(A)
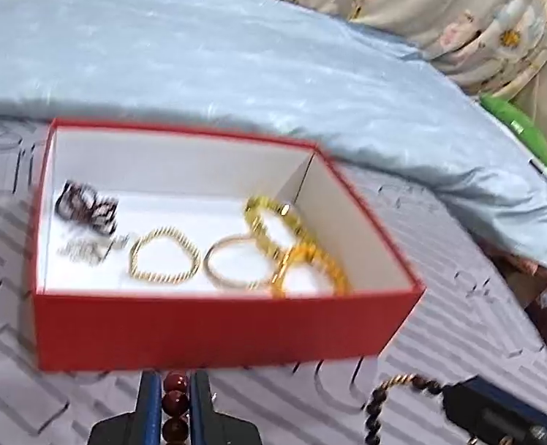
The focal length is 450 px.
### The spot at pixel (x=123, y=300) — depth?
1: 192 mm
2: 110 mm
1

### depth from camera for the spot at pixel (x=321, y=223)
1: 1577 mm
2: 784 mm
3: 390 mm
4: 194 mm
3

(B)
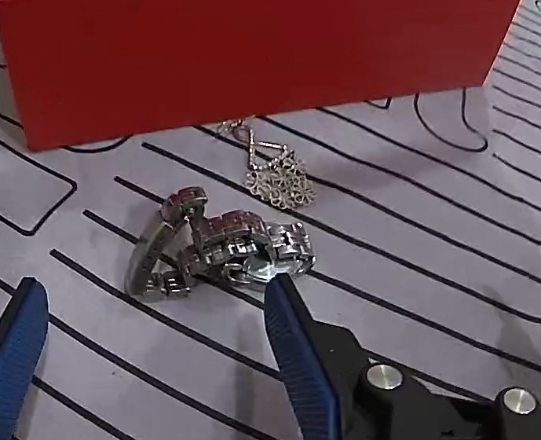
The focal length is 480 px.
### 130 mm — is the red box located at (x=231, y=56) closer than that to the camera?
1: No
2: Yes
1

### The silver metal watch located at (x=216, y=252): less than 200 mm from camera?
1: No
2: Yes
2

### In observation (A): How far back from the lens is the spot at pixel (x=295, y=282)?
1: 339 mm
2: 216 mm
1

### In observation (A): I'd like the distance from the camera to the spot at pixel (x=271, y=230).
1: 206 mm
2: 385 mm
2

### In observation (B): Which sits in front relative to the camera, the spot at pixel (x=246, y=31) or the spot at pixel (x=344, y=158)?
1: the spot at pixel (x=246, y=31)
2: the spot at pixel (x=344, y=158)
1

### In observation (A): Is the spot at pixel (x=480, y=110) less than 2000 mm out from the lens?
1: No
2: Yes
2

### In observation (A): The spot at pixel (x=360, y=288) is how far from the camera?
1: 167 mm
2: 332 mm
2

